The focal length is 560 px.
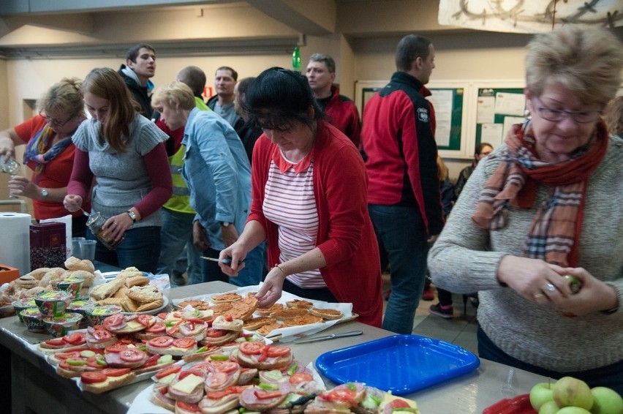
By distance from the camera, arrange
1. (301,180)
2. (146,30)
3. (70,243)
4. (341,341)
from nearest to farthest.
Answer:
(341,341) < (301,180) < (70,243) < (146,30)

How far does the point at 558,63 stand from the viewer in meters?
1.20

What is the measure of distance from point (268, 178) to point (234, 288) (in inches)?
16.6

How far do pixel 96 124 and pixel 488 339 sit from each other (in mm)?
1891

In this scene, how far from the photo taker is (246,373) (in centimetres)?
118

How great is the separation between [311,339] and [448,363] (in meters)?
0.36

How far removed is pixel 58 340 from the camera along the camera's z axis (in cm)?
140

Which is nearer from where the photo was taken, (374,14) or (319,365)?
(319,365)

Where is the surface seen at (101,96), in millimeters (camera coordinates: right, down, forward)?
(-896, -469, 2387)

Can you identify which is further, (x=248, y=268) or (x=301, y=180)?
(x=248, y=268)

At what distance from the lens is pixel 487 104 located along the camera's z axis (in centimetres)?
549

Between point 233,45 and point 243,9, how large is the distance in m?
0.51

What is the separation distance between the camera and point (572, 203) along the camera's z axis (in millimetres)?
1252

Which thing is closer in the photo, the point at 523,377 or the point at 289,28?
the point at 523,377

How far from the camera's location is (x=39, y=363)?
139 centimetres

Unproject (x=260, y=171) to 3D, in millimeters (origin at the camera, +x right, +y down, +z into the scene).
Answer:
(-178, -124, 1957)

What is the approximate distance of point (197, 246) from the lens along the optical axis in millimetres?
2924

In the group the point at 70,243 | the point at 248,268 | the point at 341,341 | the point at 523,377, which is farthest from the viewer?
the point at 248,268

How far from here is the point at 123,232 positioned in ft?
7.81

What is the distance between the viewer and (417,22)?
5.46 m

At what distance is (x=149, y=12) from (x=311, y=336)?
608 centimetres

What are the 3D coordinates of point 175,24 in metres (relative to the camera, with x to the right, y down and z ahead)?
(-1.59, -2.13, 6.54)

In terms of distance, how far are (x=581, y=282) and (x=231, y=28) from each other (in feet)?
18.8
